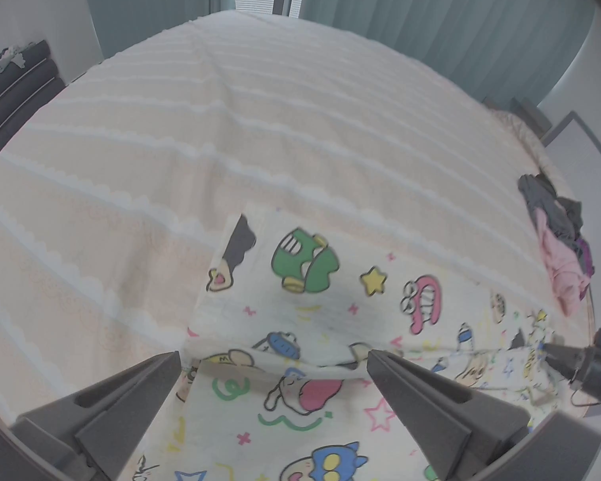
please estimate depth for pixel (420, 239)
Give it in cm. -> roughly 20.3 centimeters
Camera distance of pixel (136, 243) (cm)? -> roughly 13.1 centimeters
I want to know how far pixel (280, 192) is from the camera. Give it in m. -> roughly 0.182 meters
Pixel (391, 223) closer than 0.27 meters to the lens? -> yep
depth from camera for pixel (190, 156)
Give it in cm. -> roughly 18.0 centimeters
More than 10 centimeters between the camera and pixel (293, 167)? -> yep
